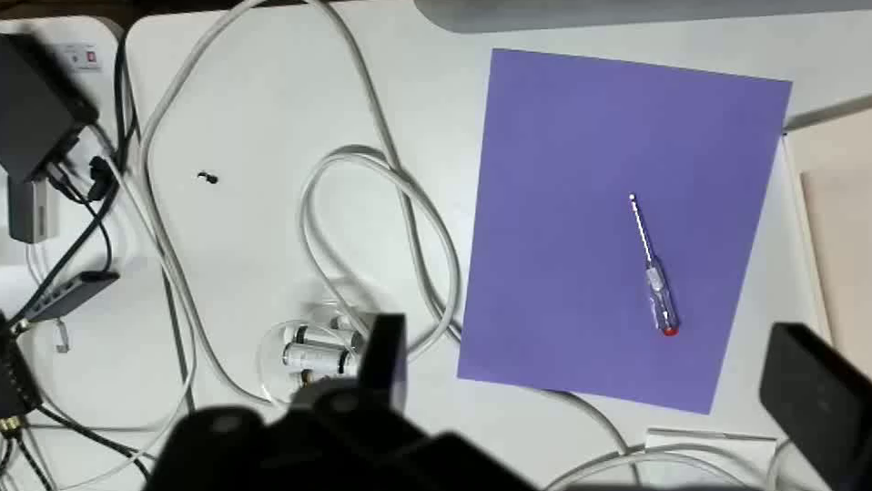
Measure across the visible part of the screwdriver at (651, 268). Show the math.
True size ~ 14.3 cm
Endpoints: (629, 195), (671, 335)
Apparent size = sqrt((671 - 629)**2 + (335 - 195)**2) = 146 px
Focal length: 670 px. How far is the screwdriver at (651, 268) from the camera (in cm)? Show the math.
Depth = focal length * true size / apparent size = 670 * 14.3 / 146 = 65.6 cm
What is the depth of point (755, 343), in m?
0.640
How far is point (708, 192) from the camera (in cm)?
60.4
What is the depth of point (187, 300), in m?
0.761
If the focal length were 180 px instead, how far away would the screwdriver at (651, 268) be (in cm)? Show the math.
Depth = focal length * true size / apparent size = 180 * 14.3 / 146 = 17.6 cm
